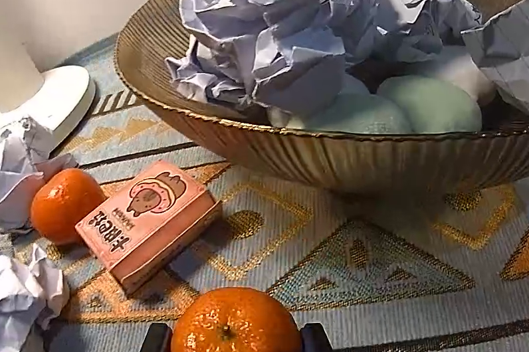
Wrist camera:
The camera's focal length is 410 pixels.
- To bring the ribbed golden bowl seen at [327, 159] to the white lamp, should the robot move it toward the left or the right side of the image?
= left
- Considering only width, is the pink carton seen at [143, 225] too wide to pass between fingers opened to 8cm? Return a boolean.
= false
- The white lamp is fixed in place; which horizontal direction should the pink carton seen at [143, 225] be shifted to reach it?
= left
- Toward the ribbed golden bowl seen at [327, 159]: does the white lamp go closer to the camera or farther from the camera?
= closer
- If the ribbed golden bowl seen at [327, 159] is your reference, is the pink carton seen at [143, 225] up or down in this image?
= down
